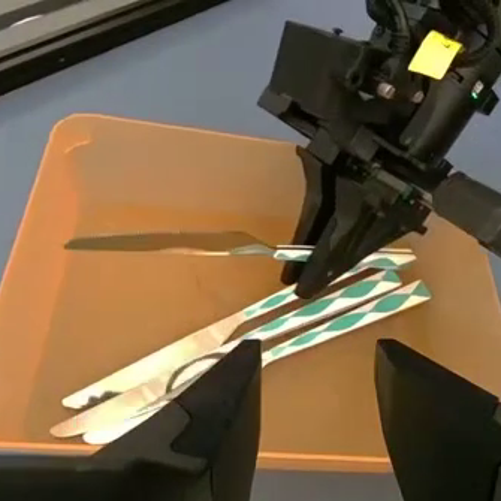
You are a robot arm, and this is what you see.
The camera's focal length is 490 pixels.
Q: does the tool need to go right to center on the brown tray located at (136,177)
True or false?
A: False
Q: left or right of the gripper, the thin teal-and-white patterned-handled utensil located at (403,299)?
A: right
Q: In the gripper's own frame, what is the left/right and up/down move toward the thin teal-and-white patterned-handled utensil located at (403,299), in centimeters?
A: right 7.5 and down 6.8
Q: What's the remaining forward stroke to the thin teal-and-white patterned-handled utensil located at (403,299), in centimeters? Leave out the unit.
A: 19.6
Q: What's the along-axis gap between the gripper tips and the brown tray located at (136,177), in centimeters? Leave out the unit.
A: 21.6
